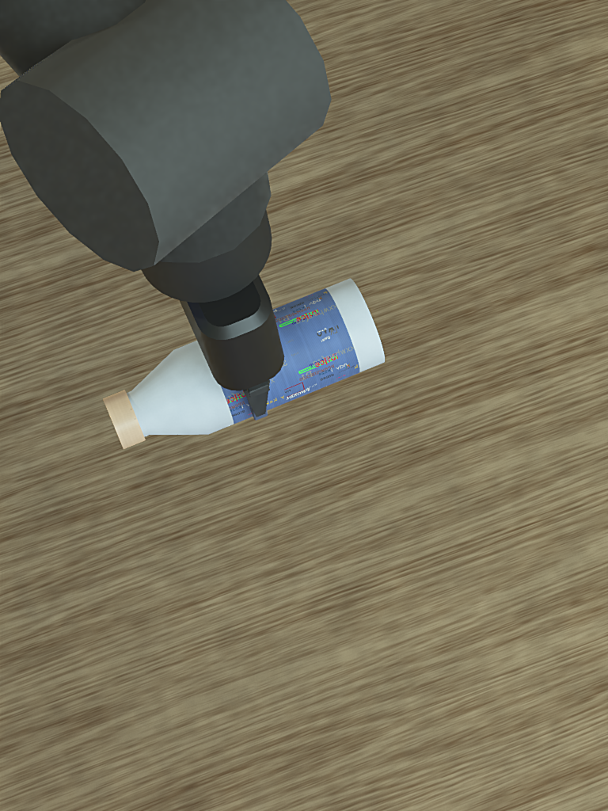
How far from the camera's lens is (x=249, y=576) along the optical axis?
2105mm

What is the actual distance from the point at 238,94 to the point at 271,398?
0.891 feet

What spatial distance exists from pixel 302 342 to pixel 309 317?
1.5 cm

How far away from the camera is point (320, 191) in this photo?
7.711 feet

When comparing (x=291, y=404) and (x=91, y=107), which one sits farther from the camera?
(x=291, y=404)

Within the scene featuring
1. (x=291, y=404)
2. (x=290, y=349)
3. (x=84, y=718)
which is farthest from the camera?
(x=291, y=404)

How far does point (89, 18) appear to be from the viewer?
3.272 feet

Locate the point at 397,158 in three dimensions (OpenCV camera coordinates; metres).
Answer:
(0.098, -0.261, 2.375)

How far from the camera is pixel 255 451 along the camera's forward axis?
217.8 centimetres

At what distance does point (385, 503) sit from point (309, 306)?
934 millimetres

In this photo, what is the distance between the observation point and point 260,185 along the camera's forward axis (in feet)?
3.487

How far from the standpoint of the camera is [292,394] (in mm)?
1232

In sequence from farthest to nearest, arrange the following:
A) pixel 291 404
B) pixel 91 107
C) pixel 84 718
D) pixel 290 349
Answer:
1. pixel 291 404
2. pixel 84 718
3. pixel 290 349
4. pixel 91 107

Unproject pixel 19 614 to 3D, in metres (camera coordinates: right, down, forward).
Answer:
(-0.263, 0.193, 2.082)

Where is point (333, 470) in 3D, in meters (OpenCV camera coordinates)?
(0.029, 0.062, 2.168)

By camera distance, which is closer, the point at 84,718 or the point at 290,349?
the point at 290,349

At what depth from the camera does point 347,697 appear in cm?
203.9

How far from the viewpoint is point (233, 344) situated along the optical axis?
43.89 inches

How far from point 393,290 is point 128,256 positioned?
4.179 feet

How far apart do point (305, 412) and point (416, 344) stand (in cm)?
13.7

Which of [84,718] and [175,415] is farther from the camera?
[84,718]

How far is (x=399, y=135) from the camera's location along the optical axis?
2391 millimetres

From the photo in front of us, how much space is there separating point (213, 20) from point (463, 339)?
1280mm
